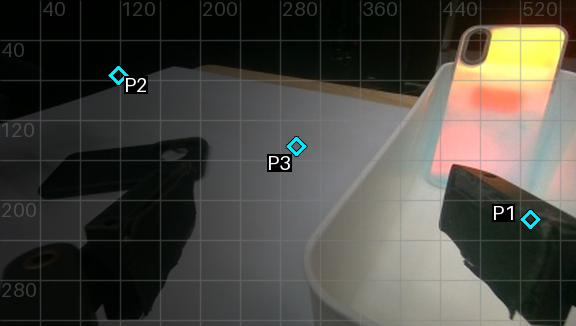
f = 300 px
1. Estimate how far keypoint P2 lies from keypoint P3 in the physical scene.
It's about 1069 millimetres.
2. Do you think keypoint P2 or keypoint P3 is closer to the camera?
The nearer one is keypoint P3.
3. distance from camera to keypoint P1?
63 millimetres from the camera.
